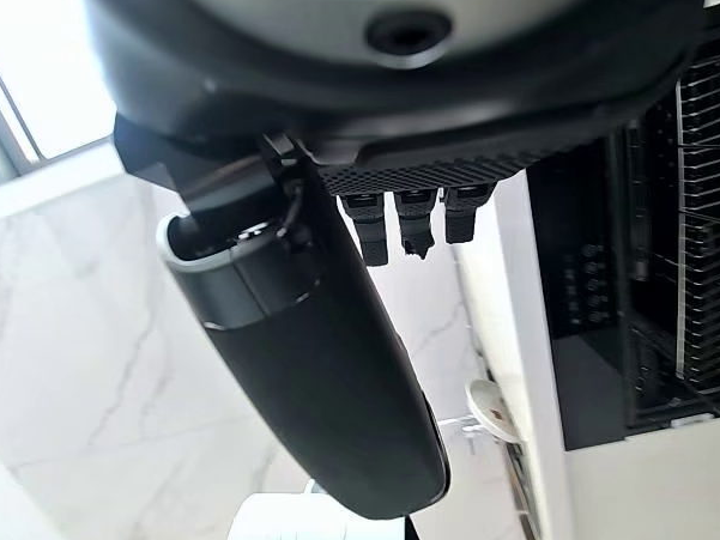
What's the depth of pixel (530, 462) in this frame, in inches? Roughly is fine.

22 inches

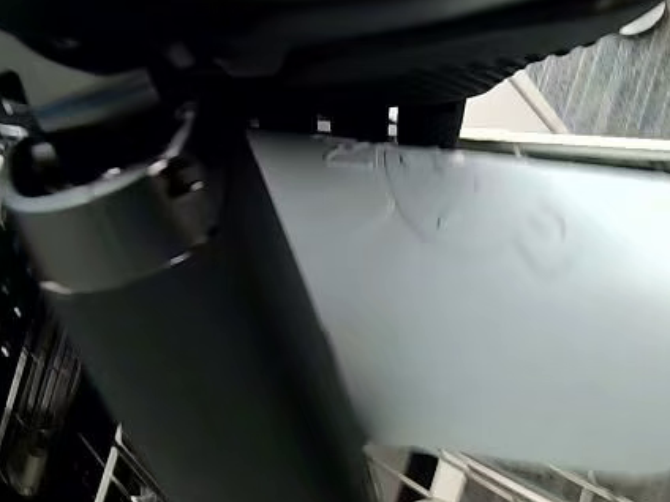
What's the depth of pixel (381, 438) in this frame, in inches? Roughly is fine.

3 inches

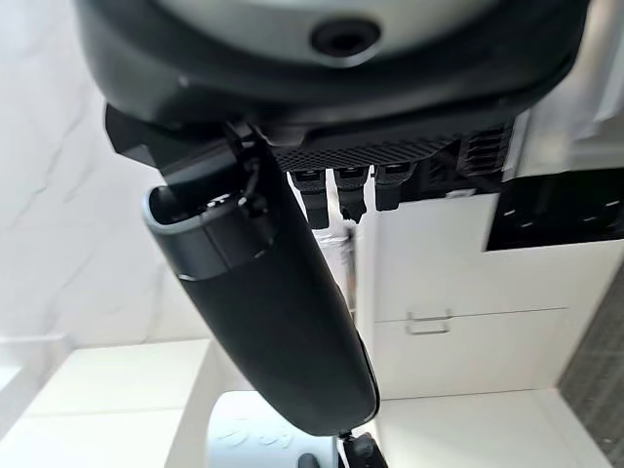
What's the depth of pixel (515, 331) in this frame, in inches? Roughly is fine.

36 inches

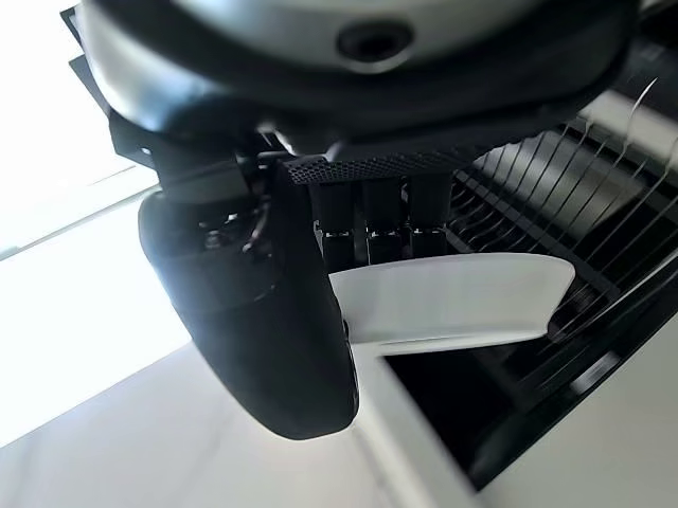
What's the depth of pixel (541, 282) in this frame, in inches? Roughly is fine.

5 inches

